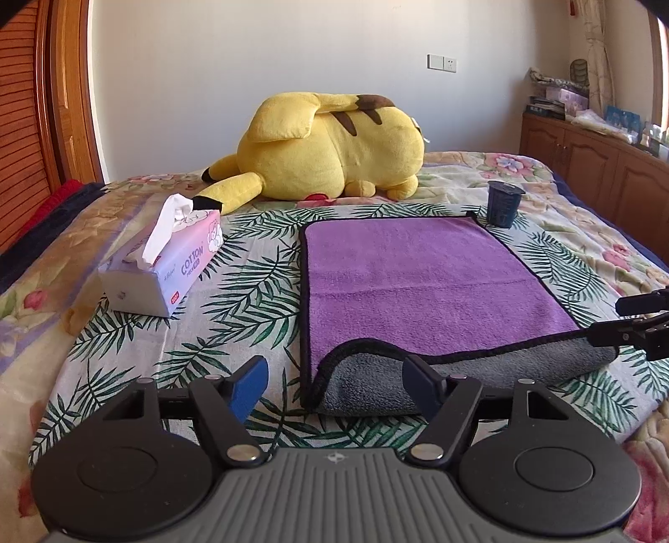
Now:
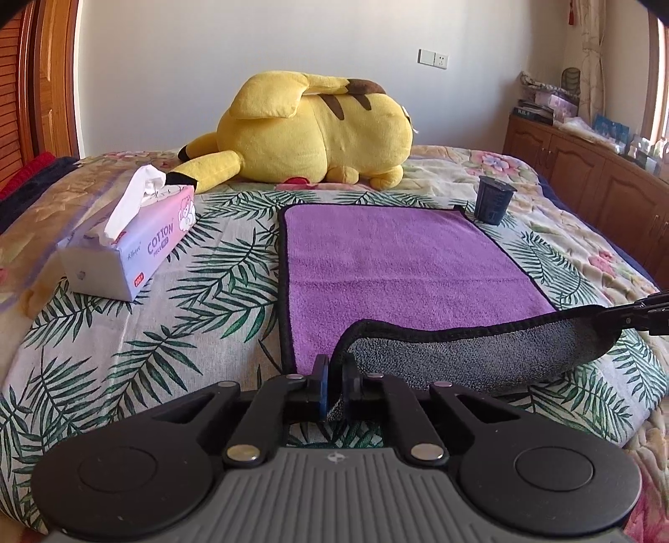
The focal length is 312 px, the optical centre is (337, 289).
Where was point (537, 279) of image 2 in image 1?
[546, 278]
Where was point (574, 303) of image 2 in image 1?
[582, 300]
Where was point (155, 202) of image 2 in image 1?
[185, 227]
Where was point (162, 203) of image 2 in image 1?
[192, 228]
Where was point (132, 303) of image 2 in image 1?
[169, 319]
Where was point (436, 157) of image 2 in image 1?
[451, 163]
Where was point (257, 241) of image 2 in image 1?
[281, 258]
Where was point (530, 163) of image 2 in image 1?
[545, 161]
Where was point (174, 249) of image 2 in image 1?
[205, 269]
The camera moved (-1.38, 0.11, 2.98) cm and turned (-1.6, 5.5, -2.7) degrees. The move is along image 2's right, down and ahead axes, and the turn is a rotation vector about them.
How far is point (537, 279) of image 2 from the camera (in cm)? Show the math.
In image 1: (546, 278)
Lens distortion: too large to triangulate
Depth by eye ≈ 33.1 cm
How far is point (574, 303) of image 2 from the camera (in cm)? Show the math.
In image 1: (582, 300)
Lens distortion: too large to triangulate
Depth by eye ≈ 29.7 cm
